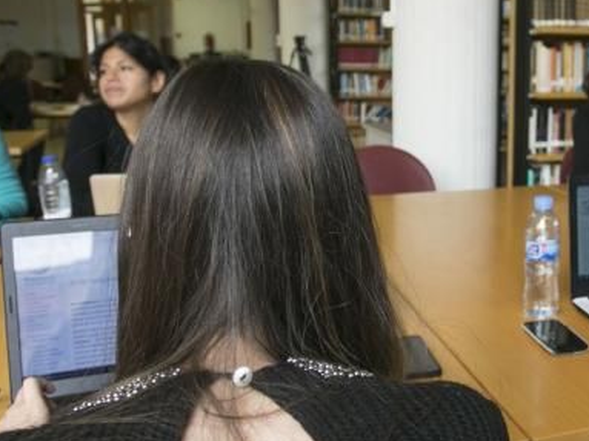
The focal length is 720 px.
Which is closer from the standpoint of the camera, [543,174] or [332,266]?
[332,266]

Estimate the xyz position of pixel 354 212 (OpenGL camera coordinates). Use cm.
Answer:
(7, 1, -76)

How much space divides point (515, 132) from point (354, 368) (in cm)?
333

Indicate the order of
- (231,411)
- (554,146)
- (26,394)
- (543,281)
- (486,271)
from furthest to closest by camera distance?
(554,146), (486,271), (543,281), (26,394), (231,411)

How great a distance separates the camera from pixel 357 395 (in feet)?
2.12

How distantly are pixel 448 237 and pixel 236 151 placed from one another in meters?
1.52

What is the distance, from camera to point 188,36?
47.8 ft

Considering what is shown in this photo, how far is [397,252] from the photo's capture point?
6.64 feet

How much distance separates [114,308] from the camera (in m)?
1.25

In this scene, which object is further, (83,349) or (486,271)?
(486,271)

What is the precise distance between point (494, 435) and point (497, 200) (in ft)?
6.73

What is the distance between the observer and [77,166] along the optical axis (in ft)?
9.84

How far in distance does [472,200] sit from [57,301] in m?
1.70

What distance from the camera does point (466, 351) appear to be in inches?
52.7

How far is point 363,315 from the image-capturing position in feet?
2.54

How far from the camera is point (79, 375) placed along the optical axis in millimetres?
1280

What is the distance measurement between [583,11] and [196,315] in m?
3.58

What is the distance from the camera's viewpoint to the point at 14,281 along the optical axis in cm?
123

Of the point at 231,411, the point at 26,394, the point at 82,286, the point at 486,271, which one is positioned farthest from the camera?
the point at 486,271

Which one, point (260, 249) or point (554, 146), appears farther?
point (554, 146)

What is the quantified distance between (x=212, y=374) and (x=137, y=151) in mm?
228

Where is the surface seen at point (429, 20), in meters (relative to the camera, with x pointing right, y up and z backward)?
(0.62, 0.92, -3.25)

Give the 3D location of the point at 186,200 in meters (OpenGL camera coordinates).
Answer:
(-0.09, 0.02, -0.72)
